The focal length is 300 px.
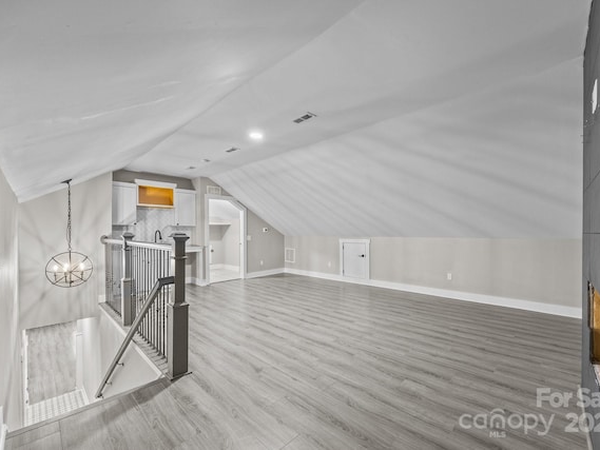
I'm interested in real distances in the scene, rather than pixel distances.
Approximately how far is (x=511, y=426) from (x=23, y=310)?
6768 millimetres

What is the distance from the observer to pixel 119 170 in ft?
21.0

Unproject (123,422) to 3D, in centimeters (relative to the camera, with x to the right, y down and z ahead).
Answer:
(-125, 141, 216)

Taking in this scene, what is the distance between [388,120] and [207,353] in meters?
3.41

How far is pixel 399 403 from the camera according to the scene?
230 centimetres

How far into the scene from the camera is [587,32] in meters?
1.91

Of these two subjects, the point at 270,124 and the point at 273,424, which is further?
the point at 270,124

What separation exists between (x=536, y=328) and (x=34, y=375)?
988cm

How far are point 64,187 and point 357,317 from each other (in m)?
5.39

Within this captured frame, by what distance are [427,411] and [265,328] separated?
2.40 m

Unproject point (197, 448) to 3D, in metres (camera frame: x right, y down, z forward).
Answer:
(-0.65, 1.42, 1.91)

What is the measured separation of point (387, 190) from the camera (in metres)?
4.97

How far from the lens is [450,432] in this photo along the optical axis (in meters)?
1.97

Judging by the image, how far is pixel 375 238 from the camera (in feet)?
22.8

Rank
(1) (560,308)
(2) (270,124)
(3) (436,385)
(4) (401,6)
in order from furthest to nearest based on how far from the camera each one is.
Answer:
1. (1) (560,308)
2. (2) (270,124)
3. (3) (436,385)
4. (4) (401,6)

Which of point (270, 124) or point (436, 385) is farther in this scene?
point (270, 124)

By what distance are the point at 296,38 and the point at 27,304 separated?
19.9 ft

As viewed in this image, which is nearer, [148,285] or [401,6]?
[401,6]

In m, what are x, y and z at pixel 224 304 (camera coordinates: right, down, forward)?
(-1.38, 1.45, 5.48)

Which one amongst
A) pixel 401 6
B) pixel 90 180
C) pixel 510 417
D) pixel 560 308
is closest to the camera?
pixel 401 6

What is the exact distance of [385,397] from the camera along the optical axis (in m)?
2.38

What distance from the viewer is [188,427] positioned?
2099mm

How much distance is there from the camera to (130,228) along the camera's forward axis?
6432mm
